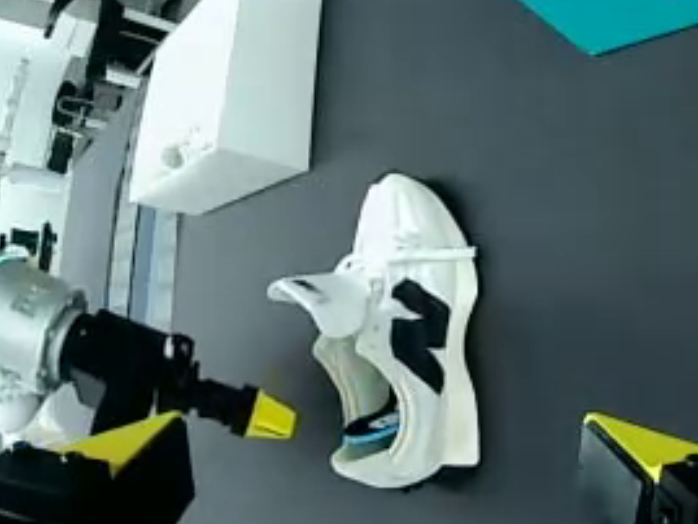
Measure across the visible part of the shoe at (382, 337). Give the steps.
Actual span ≈ 14.1 cm
Edges: (319, 360), (473, 305)
Span in the image = √((473 - 319)² + (360 - 305)²) = 164 px
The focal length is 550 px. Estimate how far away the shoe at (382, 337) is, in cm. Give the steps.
Distance = focal length × actual span / span in the image = 550 × 14.1 / 164 = 47.3 cm
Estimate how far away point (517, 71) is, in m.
0.487
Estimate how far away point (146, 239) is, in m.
1.265
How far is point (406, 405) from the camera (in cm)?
41.9
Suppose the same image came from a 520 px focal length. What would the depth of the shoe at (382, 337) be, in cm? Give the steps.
Distance = focal length × actual span / span in the image = 520 × 14.1 / 164 = 44.7 cm
